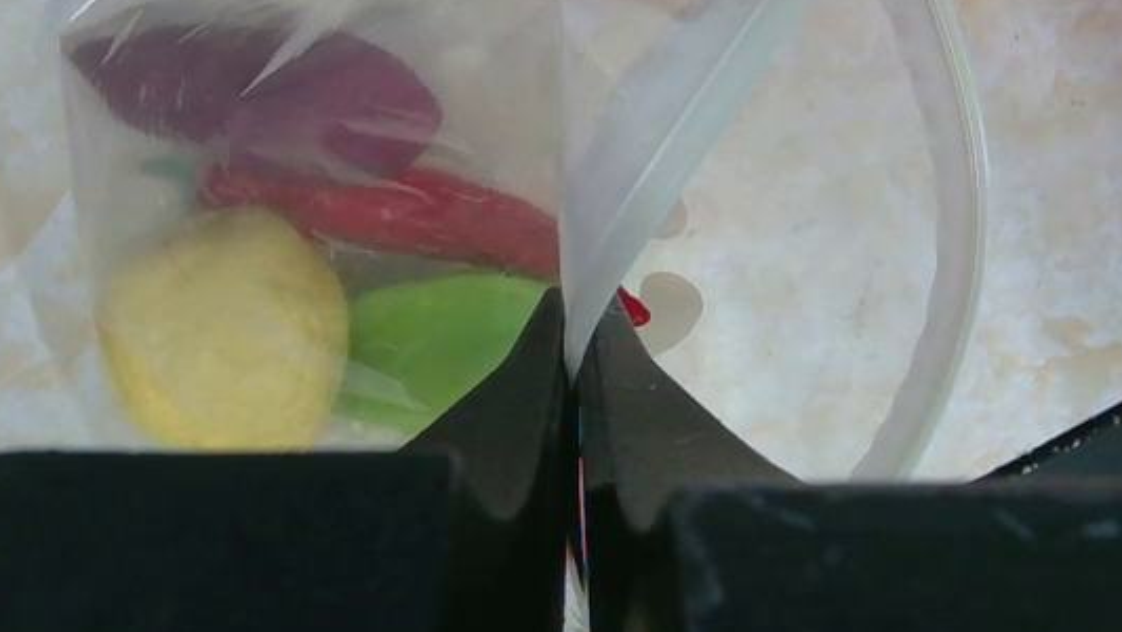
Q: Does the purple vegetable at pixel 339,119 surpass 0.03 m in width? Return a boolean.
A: True
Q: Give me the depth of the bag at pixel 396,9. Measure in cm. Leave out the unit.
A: 33.6
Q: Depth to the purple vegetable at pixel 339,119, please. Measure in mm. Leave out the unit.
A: 320
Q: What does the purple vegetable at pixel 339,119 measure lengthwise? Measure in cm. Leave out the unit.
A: 11.8
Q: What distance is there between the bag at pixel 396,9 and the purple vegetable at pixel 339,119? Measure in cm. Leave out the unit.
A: 4.8
